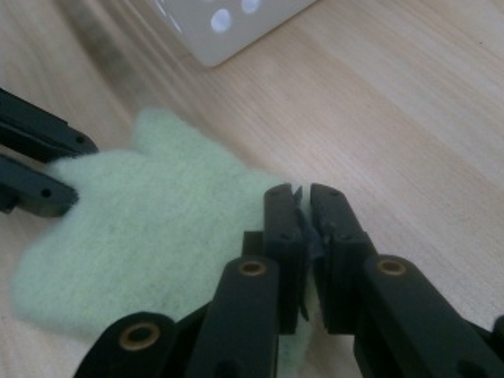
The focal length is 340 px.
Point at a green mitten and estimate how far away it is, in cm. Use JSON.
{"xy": [133, 255], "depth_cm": 9.3}
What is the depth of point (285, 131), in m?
0.140
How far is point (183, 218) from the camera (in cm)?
9.6
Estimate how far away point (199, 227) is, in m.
0.095
